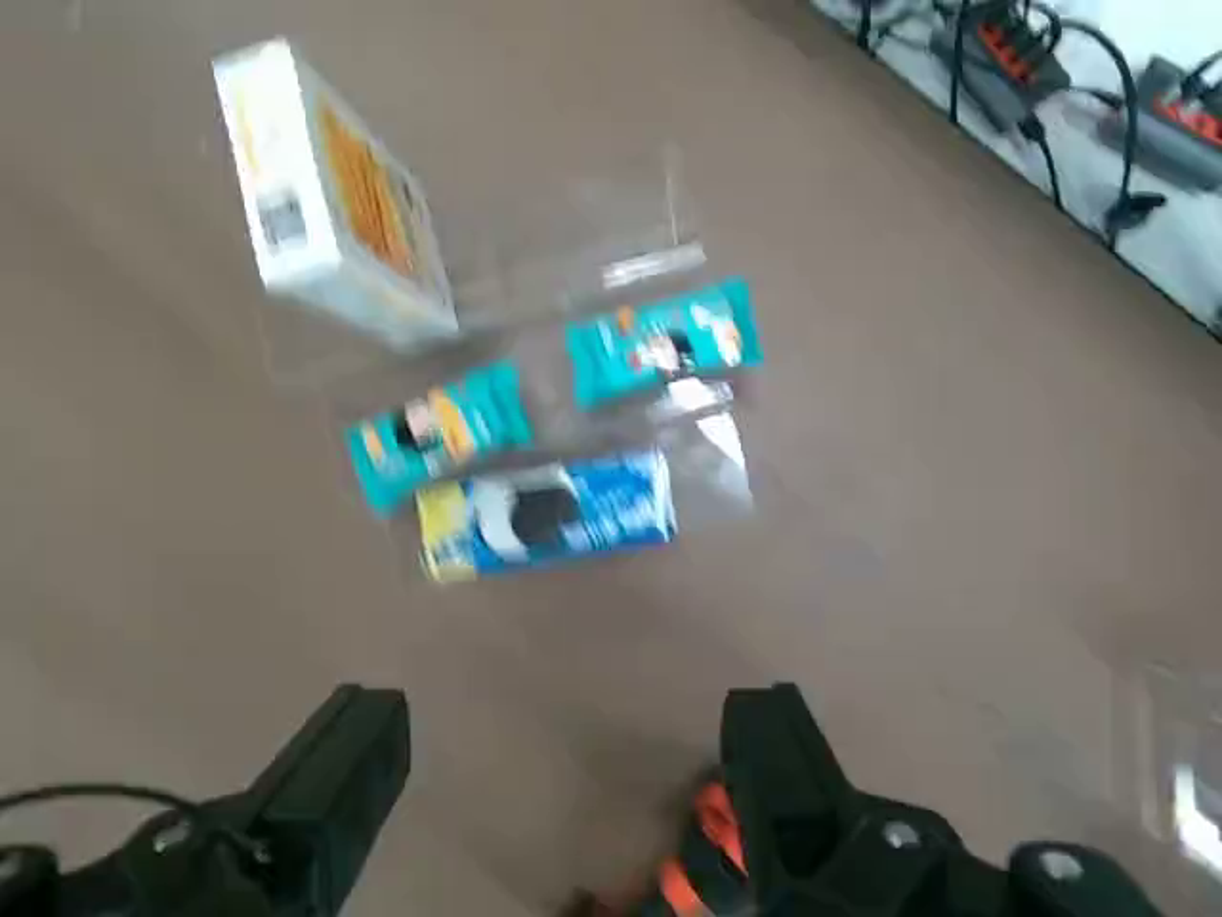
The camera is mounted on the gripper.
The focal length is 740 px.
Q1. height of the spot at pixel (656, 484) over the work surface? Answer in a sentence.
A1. Its height is 85 mm.

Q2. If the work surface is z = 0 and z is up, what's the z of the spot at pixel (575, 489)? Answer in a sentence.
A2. It's 85 mm up.

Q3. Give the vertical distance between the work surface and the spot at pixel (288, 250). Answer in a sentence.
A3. It's 307 mm up.

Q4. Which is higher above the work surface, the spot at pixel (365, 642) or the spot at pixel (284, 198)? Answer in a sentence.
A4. The spot at pixel (284, 198) is higher.

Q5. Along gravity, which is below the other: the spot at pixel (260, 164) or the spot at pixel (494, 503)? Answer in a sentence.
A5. It's the spot at pixel (494, 503).

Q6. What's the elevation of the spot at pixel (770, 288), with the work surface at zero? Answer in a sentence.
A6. It's 0 mm up.

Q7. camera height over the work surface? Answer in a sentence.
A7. The camera is at 597 mm.

